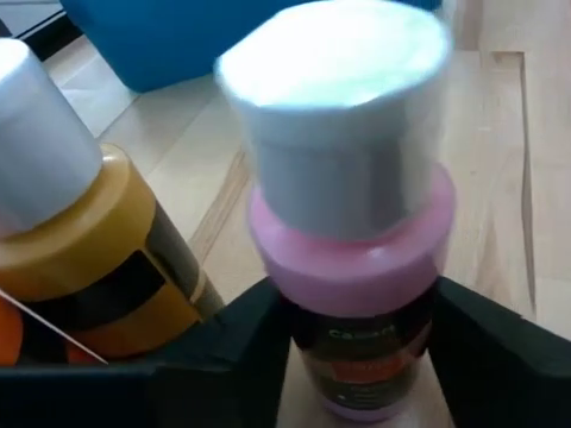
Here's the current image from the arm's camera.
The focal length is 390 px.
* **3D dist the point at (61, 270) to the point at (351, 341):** 5.3 cm
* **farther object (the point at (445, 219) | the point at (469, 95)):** the point at (469, 95)
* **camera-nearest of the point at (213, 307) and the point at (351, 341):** the point at (351, 341)
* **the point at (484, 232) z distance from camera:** 13.7 cm
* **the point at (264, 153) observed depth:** 5.2 cm
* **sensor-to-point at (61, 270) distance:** 7.0 cm
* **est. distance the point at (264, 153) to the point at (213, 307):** 7.2 cm
